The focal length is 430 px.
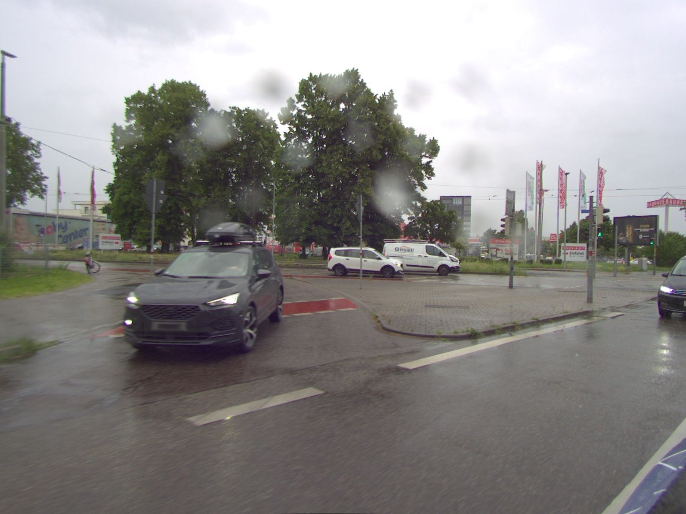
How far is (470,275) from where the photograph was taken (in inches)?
1018

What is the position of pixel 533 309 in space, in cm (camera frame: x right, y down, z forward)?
(499, 133, 1133)

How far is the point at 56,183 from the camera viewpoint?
198 ft

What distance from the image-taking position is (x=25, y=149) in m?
67.8

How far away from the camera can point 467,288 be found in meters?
18.0

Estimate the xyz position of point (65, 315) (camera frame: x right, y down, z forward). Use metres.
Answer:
(-6.27, 1.28, 9.44)

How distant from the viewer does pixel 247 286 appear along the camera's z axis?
6.65 m

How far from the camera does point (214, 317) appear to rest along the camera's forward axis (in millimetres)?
5833

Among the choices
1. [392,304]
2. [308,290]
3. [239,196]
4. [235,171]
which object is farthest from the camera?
[239,196]

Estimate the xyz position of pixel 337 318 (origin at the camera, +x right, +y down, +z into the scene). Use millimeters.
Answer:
(-136, 1341, 9634)

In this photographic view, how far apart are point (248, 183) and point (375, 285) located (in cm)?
5006

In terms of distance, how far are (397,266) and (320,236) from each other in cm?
2557

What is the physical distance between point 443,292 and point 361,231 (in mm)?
34430

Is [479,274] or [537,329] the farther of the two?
[479,274]

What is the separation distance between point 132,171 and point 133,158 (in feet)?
17.3

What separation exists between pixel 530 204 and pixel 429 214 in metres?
12.9

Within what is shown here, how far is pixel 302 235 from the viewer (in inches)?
1878

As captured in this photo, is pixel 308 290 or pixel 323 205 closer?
pixel 308 290

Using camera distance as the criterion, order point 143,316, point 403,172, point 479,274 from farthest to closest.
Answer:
point 403,172
point 479,274
point 143,316

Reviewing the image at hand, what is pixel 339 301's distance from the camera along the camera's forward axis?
12883 millimetres

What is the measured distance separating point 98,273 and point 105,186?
5091cm

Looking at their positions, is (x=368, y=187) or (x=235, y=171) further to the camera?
(x=235, y=171)

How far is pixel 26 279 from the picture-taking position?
53.9 feet
